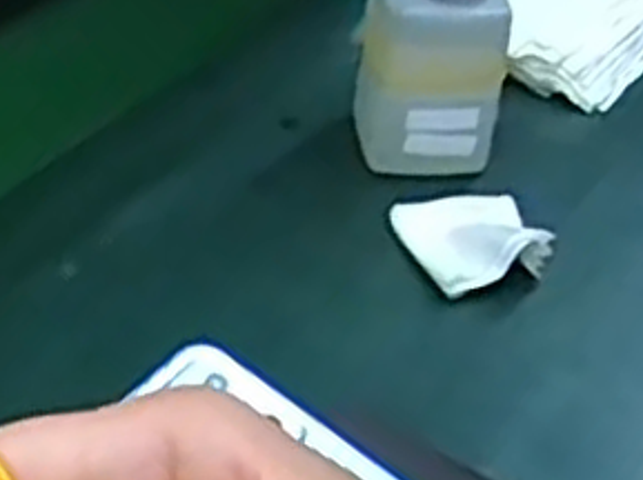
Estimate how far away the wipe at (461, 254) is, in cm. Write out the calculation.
Endpoints: (406, 253), (554, 234)
Actual size ≈ 5.8 cm
Apparent size = √((554 − 406)² + (253 − 234)²) = 149 px
Focal length ≈ 1420 px
Depth = focal length × actual size ÷ apparent size = 1420 × 5.8 ÷ 149 = 55.3 cm
